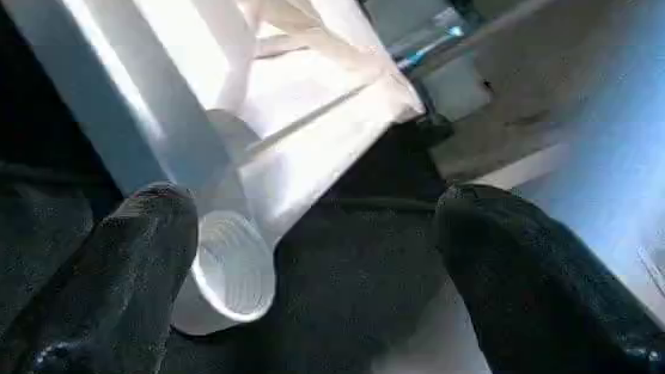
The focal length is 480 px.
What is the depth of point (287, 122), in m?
0.36
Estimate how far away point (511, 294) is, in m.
0.08
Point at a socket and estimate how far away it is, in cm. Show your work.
Pixel: (230, 286)
Endpoints: (214, 331), (249, 222)
Span in the image = √((249 − 214)² + (331 − 222)²) = 114 px
Actual span ≈ 5.8 cm
Distance = focal length × actual span / span in the image = 480 × 5.8 / 114 = 24.4 cm
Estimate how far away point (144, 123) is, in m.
0.23
